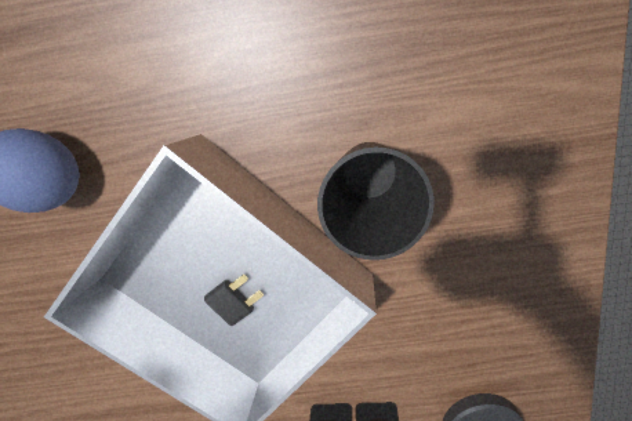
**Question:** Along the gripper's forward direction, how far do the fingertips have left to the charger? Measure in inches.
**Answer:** 10.4

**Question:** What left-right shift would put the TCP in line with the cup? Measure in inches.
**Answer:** right 0.9

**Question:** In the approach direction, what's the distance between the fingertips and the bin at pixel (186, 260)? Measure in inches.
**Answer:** 11.0

